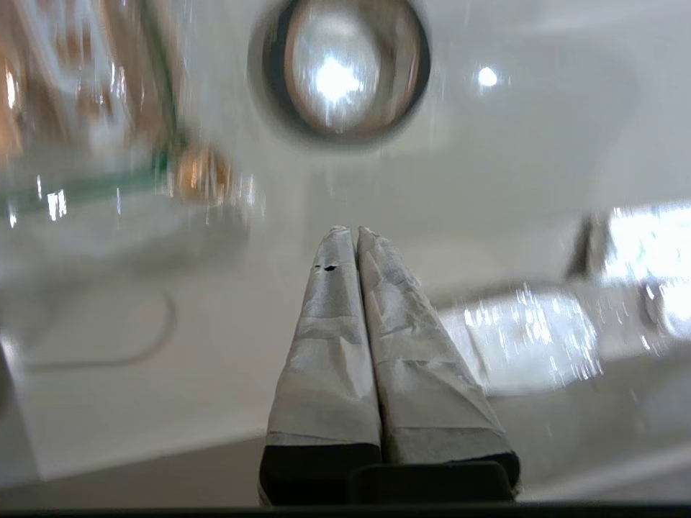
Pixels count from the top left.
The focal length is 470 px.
Report the depth value at the black tape roll seen at (306, 108). (in centimetres) Use a full sentence. The distance from the camera to the black tape roll seen at (306, 108) comes out to 19.4 cm.
how far is the brown-and-green packet seen at (32, 108) from the black tape roll seen at (306, 108) in real life
(in centimetres) Use a full sentence. Between the black tape roll seen at (306, 108) and the brown-and-green packet seen at (32, 108), the distance is 9.9 cm.
does pixel (203, 488) sit closer to the lens than the brown-and-green packet seen at (32, 108) does
Yes or no? No.
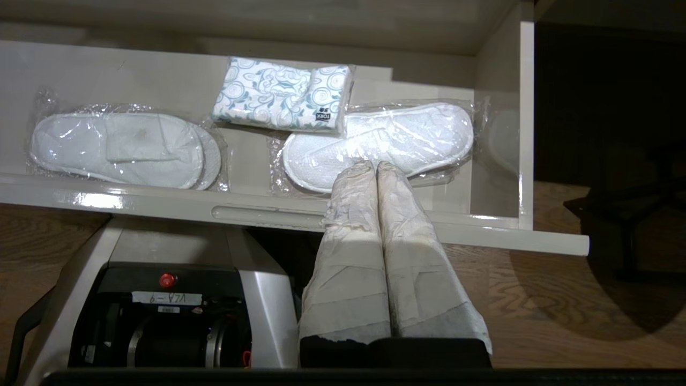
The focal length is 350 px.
Report the depth value at pixel (104, 170). (in centimetres) Use a full sentence. The distance from the camera to pixel (104, 170) comes out to 48.7 cm.
how far is pixel (104, 170) from the white soft pack seen at (281, 93) in real life
(in centimetres) Use a full sentence. Between the white soft pack seen at (281, 93) and pixel (104, 170), the distance is 27.4 cm.
does the white soft pack seen at (281, 93) sit closer to the lens than pixel (563, 127) does
Yes or no? Yes.
